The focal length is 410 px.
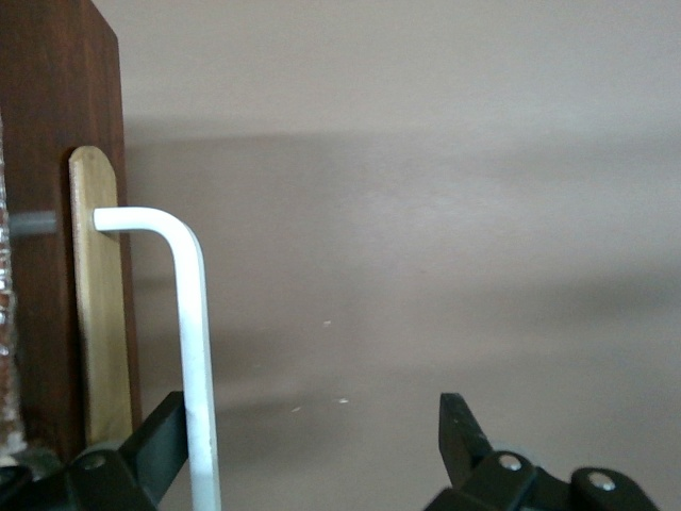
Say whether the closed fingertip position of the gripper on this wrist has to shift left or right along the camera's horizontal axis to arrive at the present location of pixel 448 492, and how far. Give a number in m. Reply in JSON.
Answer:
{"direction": "right", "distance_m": 0.033}

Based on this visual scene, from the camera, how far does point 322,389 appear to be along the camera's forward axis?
0.285 meters

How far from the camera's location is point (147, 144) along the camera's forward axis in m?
0.279

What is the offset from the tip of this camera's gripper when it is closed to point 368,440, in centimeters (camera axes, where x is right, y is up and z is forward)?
(2.8, -6.3, 12.2)

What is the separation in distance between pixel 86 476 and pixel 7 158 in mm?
89

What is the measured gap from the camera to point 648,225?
1.005 feet

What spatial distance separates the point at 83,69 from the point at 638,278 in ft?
1.189

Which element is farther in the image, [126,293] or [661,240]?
[661,240]

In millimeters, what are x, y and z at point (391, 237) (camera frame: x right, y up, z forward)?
(33, 16, 291)

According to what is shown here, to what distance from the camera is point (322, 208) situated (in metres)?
0.288

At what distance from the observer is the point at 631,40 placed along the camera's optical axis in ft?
1.012

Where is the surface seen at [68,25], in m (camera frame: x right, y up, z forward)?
(-0.100, 0.086, 0.149)

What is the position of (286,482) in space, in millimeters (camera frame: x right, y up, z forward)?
(-39, -153, 281)

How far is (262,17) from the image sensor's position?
0.941 feet

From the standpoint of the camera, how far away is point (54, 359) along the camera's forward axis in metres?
0.125

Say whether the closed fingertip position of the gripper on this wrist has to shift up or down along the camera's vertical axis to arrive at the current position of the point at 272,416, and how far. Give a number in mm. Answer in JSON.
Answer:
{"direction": "down", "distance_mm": 45}

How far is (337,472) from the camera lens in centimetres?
28.4

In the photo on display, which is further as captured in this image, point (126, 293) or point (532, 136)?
point (532, 136)

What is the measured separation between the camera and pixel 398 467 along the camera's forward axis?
0.288 meters

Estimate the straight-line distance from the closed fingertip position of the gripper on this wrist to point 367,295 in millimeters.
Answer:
133

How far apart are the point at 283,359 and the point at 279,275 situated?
58mm

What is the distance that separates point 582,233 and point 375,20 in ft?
0.709

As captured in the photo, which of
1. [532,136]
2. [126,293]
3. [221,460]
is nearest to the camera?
[126,293]

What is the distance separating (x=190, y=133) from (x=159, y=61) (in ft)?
0.179

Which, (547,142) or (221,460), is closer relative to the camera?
(221,460)

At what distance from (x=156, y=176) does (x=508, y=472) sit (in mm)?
268

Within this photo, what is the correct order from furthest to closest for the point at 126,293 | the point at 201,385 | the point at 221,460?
the point at 221,460 > the point at 126,293 > the point at 201,385
